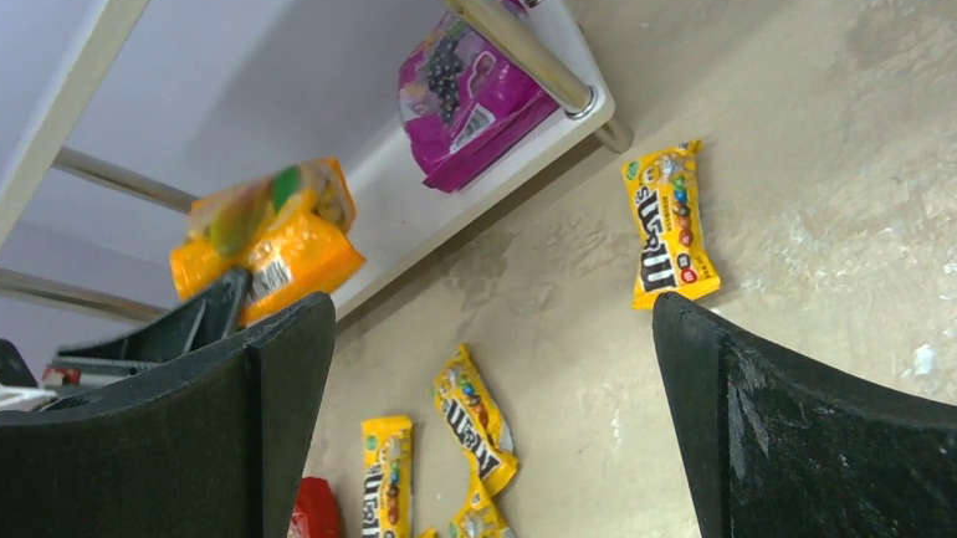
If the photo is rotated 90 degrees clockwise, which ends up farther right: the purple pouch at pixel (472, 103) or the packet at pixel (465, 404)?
the purple pouch
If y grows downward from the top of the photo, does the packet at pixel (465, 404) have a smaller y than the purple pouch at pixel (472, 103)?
no
